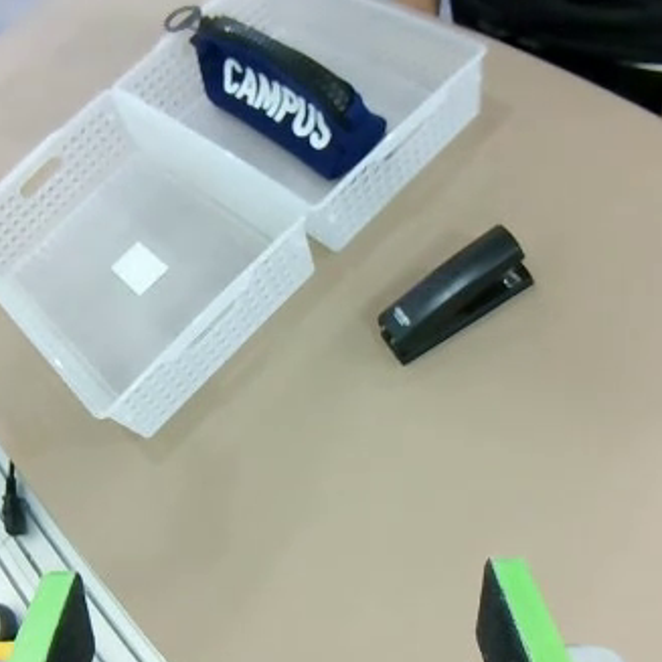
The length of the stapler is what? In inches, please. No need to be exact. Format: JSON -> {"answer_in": 5}
